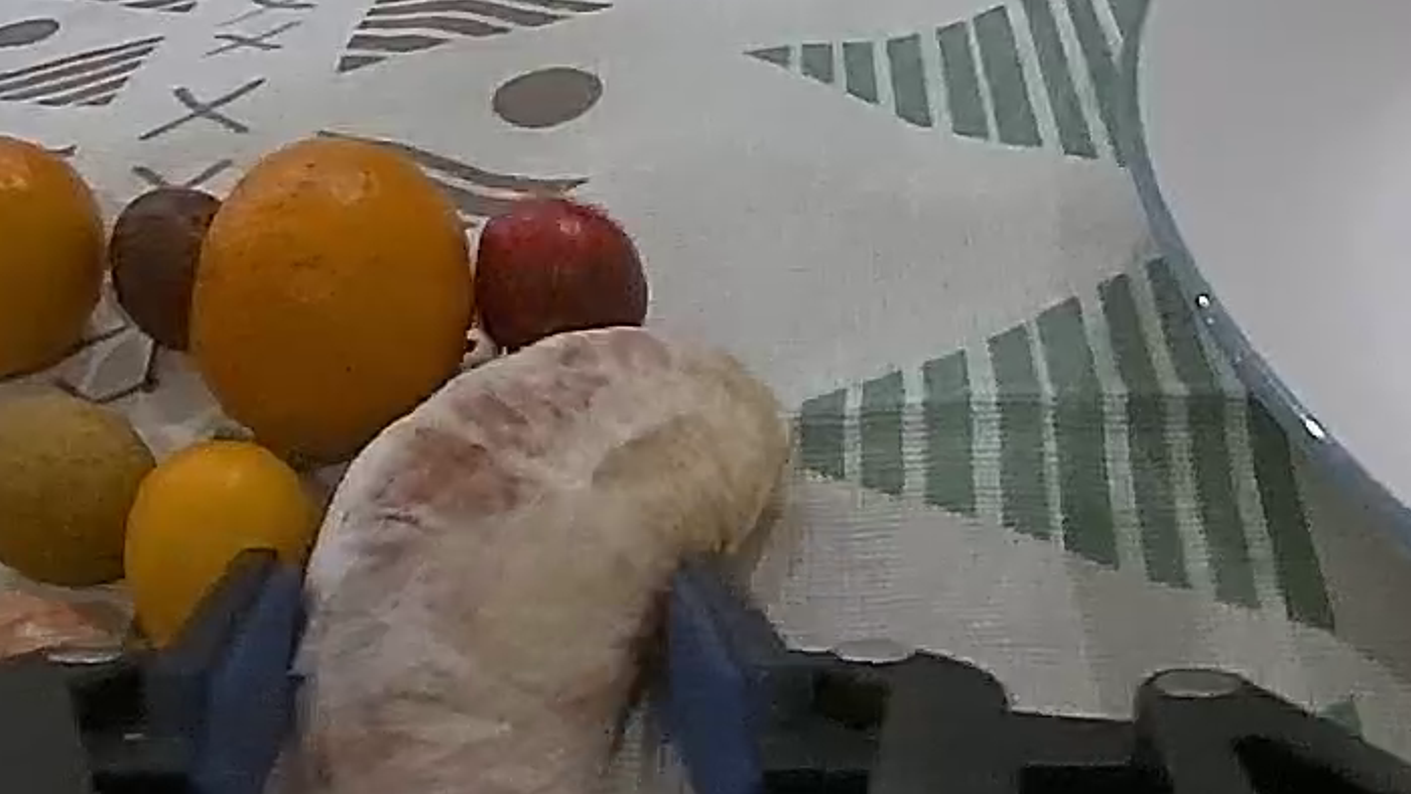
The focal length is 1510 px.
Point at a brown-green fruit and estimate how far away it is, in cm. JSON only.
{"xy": [162, 228], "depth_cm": 22.4}
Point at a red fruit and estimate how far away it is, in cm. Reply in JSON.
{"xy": [553, 254], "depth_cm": 20.8}
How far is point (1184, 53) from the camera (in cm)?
19.1
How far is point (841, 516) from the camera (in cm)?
18.1
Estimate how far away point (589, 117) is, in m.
0.259
